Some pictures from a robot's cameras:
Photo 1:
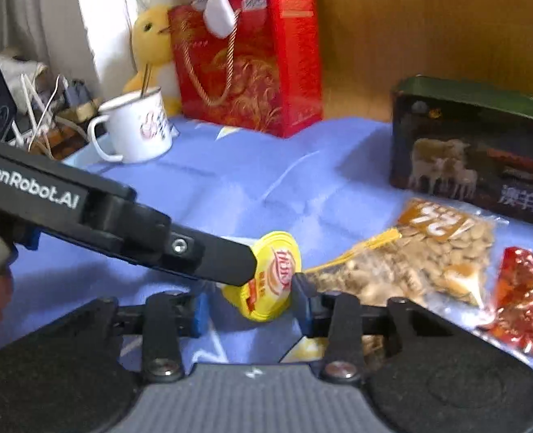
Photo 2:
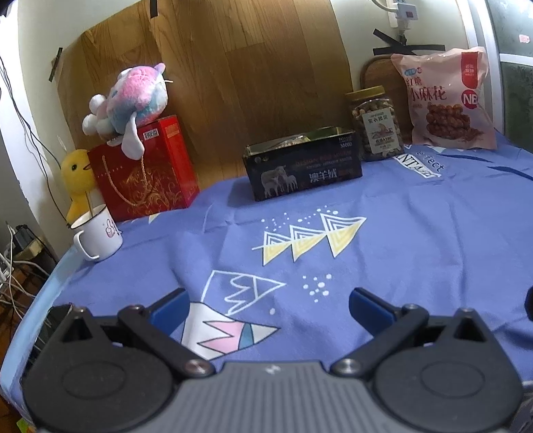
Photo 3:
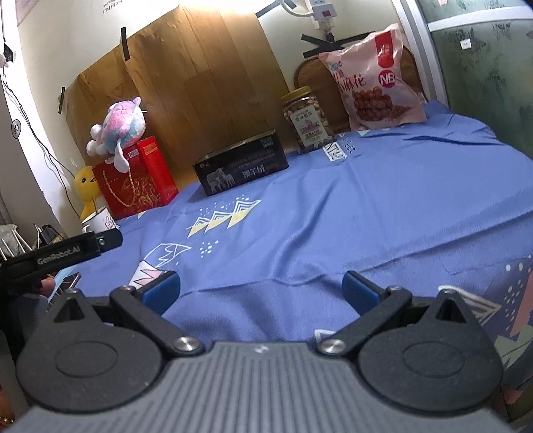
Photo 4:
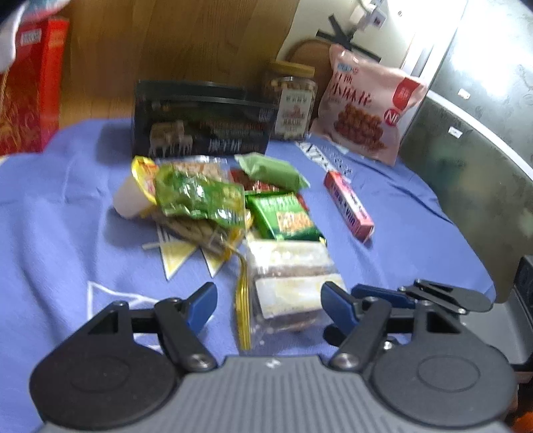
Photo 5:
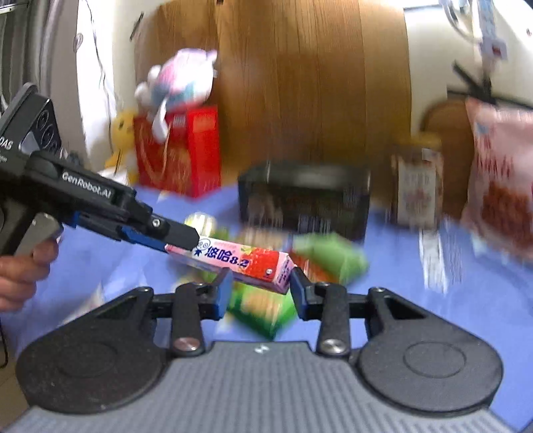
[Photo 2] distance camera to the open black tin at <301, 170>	42.6 cm
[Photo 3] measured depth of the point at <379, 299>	8.7 cm
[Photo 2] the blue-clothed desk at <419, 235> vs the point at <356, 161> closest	The blue-clothed desk at <419, 235>
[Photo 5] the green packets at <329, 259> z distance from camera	25.4 cm
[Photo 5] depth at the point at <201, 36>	47.9 cm
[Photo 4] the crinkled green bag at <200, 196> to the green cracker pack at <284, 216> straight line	8.2 cm
